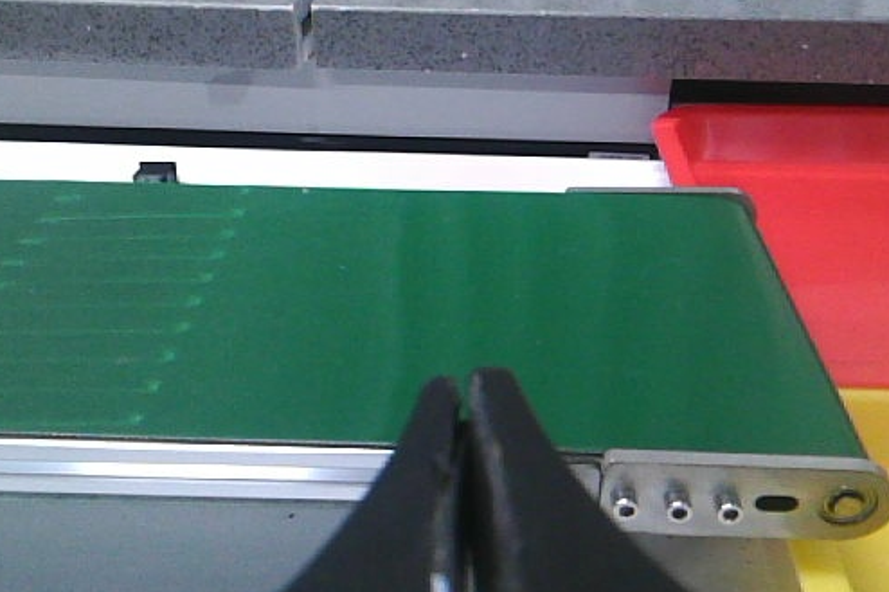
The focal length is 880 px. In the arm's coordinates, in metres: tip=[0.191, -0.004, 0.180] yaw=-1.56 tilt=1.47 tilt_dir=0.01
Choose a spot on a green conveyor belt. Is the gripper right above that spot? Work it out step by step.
Green conveyor belt: pixel (182, 312)
Spot straight below the gripper: below the picture
Offset right in the picture ≈ -0.097 m
Offset up in the picture ≈ 0.166 m
Picture right, in the arm's axes = (cos(yaw), sin(yaw)) = (cos(-1.56), sin(-1.56)) = (0.011, -1.000)
Picture up, in the arm's axes = (-sin(yaw), cos(yaw)) = (1.000, 0.011)
Move = offset right * picture right + offset up * picture up = -0.097 * (0.011, -1.000) + 0.166 * (1.000, 0.011) = (0.165, 0.099) m
Goal = tip + move = (0.191, -0.004) + (0.165, 0.099) = (0.356, 0.095) m
Distance to move = sqrt(0.165^2 + 0.099^2) = 0.192 m
Lined up (within 0.02 m)? 0.192 >= 0.02, so no
